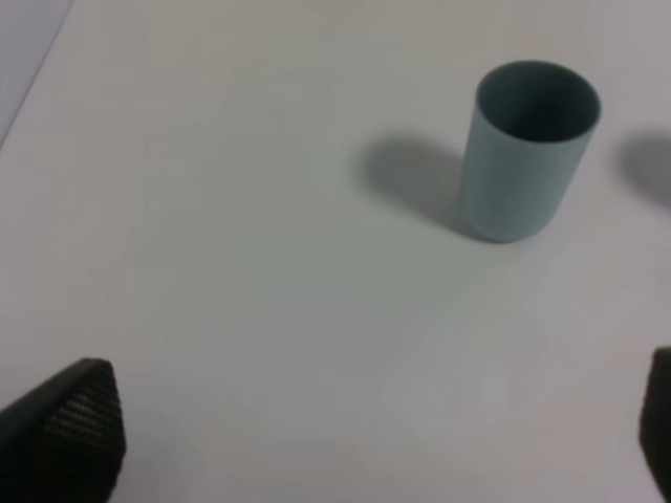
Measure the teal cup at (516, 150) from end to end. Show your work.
Real size ≈ 11.2 cm
Edges: (480, 234), (555, 64)
Size in the image = √((555 - 480)² + (234 - 64)²) = 186 px
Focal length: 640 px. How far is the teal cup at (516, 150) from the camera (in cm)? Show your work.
Distance = focal length × real size / size in the image = 640 × 11.2 / 186 = 38.5 cm
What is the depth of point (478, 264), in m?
0.410
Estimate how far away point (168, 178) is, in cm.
45.6
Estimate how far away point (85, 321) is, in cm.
39.0
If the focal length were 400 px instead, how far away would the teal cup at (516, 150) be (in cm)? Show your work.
Distance = focal length × real size / size in the image = 400 × 11.2 / 186 = 24.1 cm
